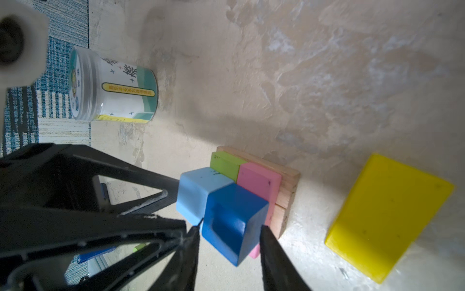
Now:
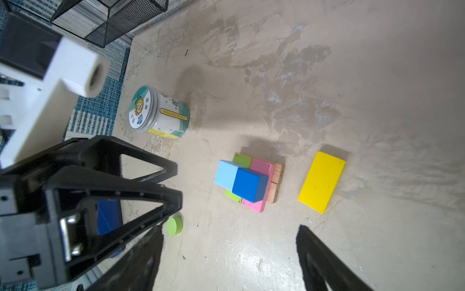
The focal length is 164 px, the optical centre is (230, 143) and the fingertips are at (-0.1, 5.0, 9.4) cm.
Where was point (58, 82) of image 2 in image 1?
out of view
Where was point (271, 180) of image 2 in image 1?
[274, 201]
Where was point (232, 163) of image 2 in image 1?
[203, 176]
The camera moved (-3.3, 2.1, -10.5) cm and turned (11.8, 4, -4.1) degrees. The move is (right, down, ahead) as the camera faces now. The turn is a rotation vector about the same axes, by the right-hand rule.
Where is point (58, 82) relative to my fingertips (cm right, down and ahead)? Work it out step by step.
In image 1: out of view, so can't triangulate
Estimated depth: about 10.5 cm
Right of the camera: about -11.0 cm
Down from the camera: about -3.7 cm
From the fingertips = (right, down, depth) - fingertips = (-11.0, -3.7, 10.5) - (-0.1, 5.0, 9.4) = (-10.9, -8.7, 1.1) cm
Between the fingers? no
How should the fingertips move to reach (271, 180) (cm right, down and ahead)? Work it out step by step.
In image 1: (274, 201)
Lens distortion: small
Without the rotation = (274, 201) rotated by (-11.8, -4, 4.1) degrees = (260, 244)
Parallax in y = 244 - 180 = 64 px
Pixels from centre = 244 - 143 = 101 px
Depth = (focal length * move down - pixels from centre * move ahead) / parallax = (164 * 2.1 - 101 * (-10.5)) / 64 = (344.4 - (-1060.5)) / 64 = 1404.9 / 64 = 22.0 cm
Right of the camera: about 5.5 cm
Down from the camera: about 4.6 cm
From the fingertips = (right, down, depth) - fingertips = (5.5, 4.6, 22.0) - (-0.1, 5.0, 9.4) = (5.6, -0.4, 12.6) cm
Between the fingers? no
